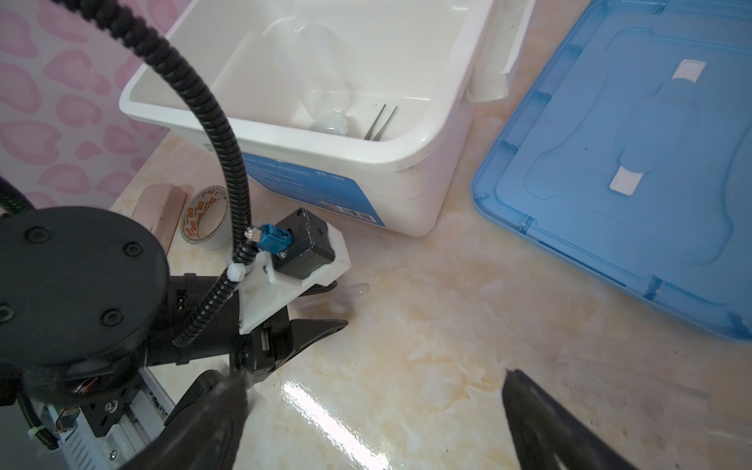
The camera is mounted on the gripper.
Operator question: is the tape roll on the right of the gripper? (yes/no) no
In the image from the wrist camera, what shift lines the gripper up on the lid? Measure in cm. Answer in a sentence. Slide 23.9 centimetres right and 2.2 centimetres up.
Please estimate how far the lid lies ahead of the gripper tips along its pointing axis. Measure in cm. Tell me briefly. Around 19.0 centimetres to go.
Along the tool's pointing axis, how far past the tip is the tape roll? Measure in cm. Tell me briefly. Roughly 32.3 centimetres ahead of the tips.
